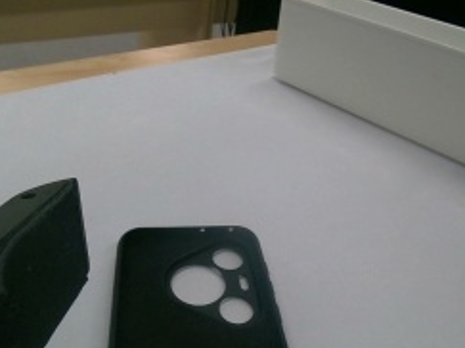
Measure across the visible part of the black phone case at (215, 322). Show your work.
Actual size ≈ 8.1 cm
Opposite edges: (111, 322), (280, 322)
Apparent size = 280 - 111 = 169 px
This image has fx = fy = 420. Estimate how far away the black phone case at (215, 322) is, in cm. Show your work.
Depth = focal length * actual size / apparent size = 420 * 8.1 / 169 = 20.1 cm
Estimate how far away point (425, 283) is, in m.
0.249
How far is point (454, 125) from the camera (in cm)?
36.5
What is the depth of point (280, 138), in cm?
37.1
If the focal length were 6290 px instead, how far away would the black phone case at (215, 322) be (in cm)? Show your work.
Depth = focal length * actual size / apparent size = 6290 * 8.1 / 169 = 301.5 cm
